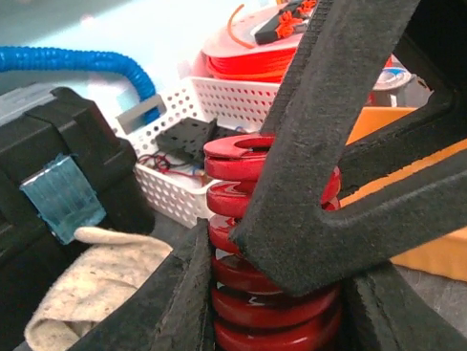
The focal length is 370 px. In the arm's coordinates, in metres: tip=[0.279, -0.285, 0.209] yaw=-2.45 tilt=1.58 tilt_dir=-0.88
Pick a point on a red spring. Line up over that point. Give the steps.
Red spring: at (261, 321)
Spot straight below the gripper: (285, 261)
Error right in the image ≈ -0.002 m
Error up in the image ≈ -0.022 m
Image right, in the arm's axes = (cos(yaw), sin(yaw)) = (cos(-2.45), sin(-2.45)) = (-0.770, -0.638)
Image up, in the arm's axes = (-sin(yaw), cos(yaw)) = (0.638, -0.770)
Move = error right × image right + error up × image up = -0.002 × (-0.770, -0.638) + (-0.022) × (0.638, -0.770) = (-0.012, 0.018) m
Goal = tip + move = (0.279, -0.285) + (-0.012, 0.018) = (0.267, -0.267) m
Length of the move = √((-0.012)² + 0.018²) = 0.022 m
Lined up before moving (within 0.02 m)? 0.022 ≥ 0.02, so no
